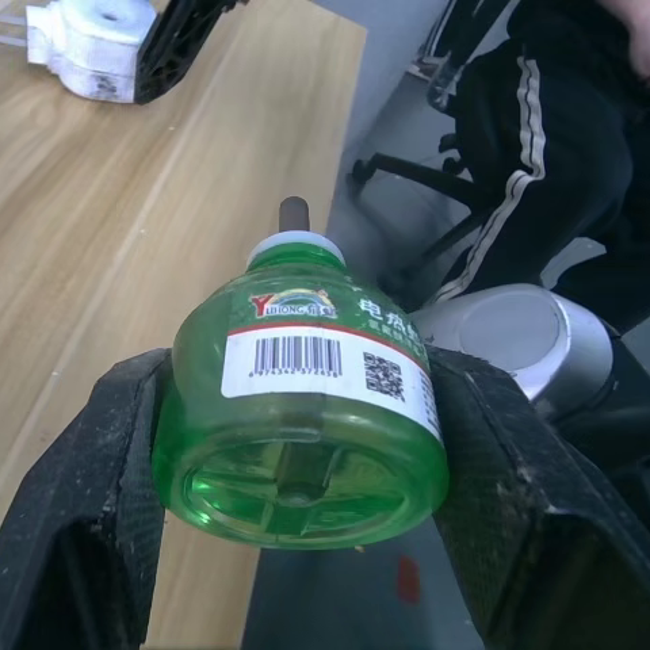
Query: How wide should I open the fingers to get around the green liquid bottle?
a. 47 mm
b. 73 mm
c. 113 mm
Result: a
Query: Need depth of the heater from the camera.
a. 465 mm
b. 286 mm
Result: b
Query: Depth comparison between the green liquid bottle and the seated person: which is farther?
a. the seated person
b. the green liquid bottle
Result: a
